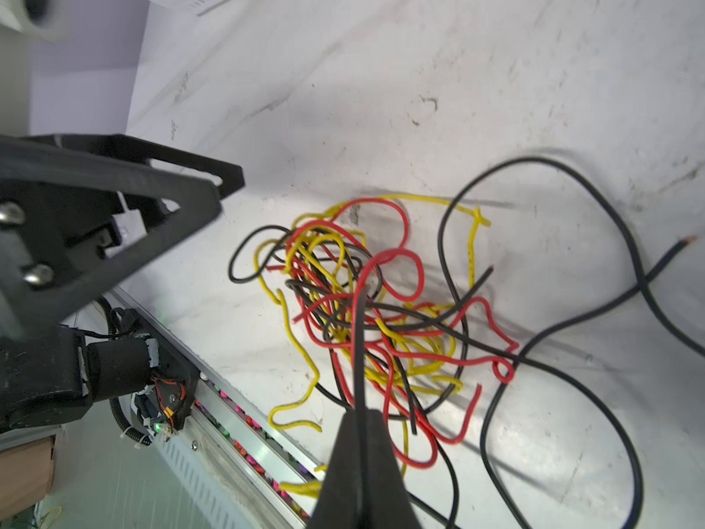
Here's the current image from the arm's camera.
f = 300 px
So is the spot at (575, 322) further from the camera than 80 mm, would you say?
Yes.
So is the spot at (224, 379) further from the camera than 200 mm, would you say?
Yes.
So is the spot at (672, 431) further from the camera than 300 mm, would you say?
No.
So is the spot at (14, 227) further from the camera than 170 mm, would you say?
No.
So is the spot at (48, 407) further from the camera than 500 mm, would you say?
No.
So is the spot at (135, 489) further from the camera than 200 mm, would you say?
Yes.
